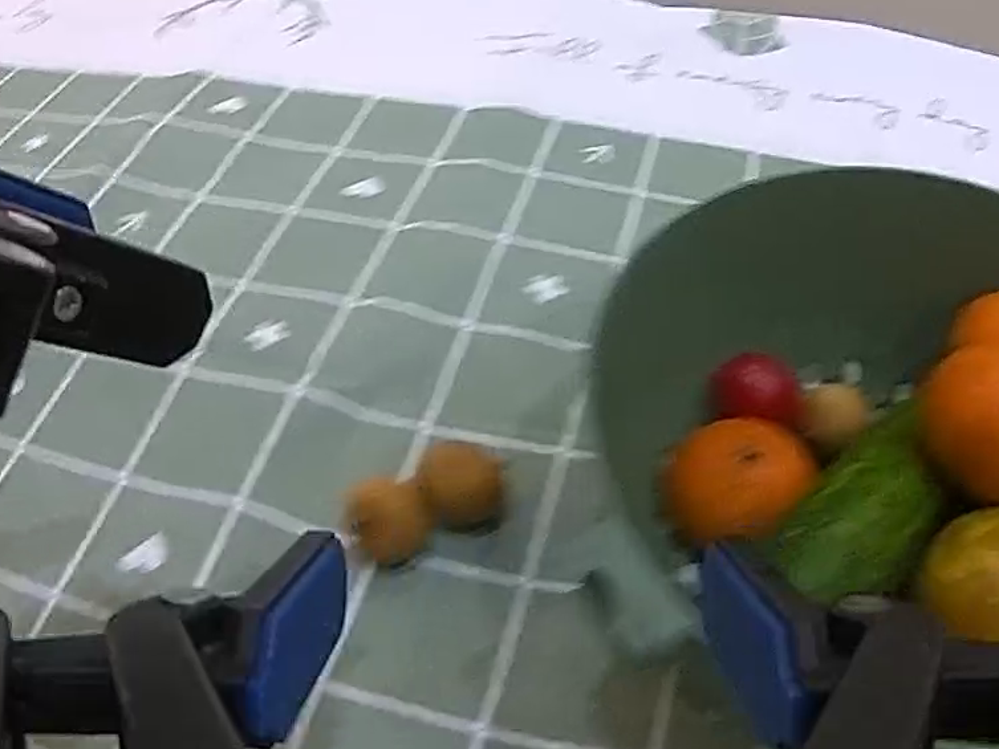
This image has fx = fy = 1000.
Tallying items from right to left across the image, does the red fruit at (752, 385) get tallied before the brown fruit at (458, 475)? yes
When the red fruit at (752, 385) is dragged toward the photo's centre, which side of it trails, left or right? right
